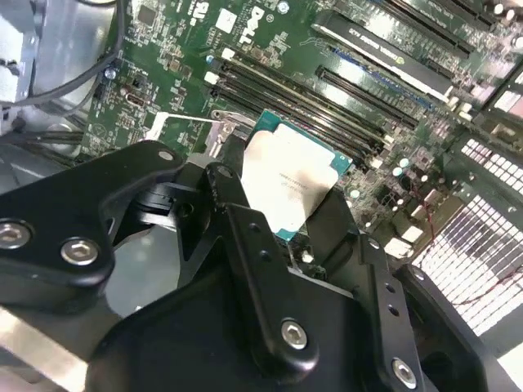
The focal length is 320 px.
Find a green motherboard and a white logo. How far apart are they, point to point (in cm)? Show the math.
Green motherboard: pixel (176, 38), depth ≈ 24.1 cm
White logo: pixel (257, 14), depth ≈ 23.2 cm
Difference in the image plane ≈ 6.2 cm
Depth difference = 24.1 - 23.2 = 0.9 cm
Distance = √(difference in the image plane² + depth difference²) = √(6.2² + 0.9²) = 6.3 cm
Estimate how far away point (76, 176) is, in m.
0.078
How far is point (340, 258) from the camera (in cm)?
12.4
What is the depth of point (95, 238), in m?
0.065
